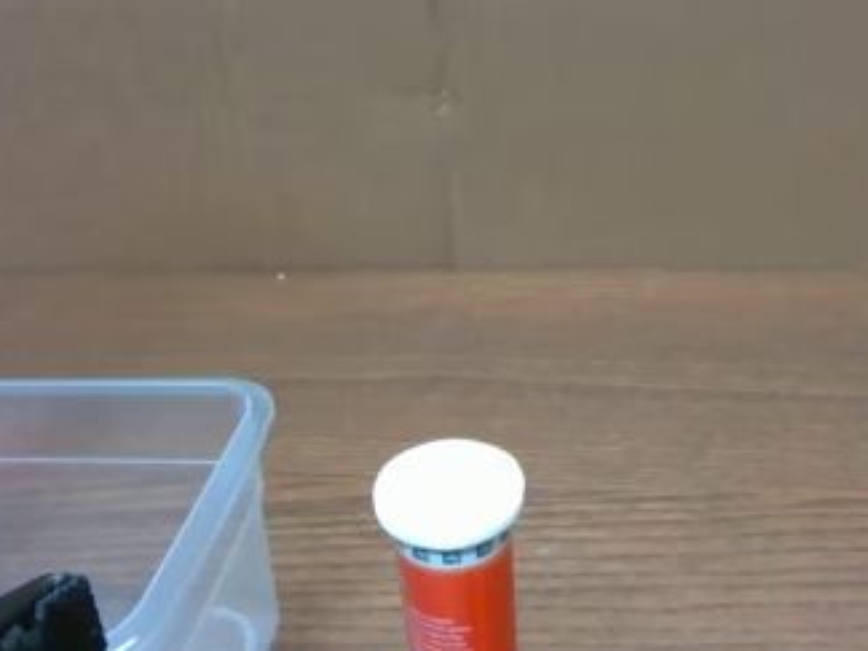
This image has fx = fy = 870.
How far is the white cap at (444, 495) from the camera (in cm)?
19.7
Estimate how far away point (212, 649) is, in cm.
26.5
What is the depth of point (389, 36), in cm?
57.2
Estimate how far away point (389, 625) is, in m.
0.339
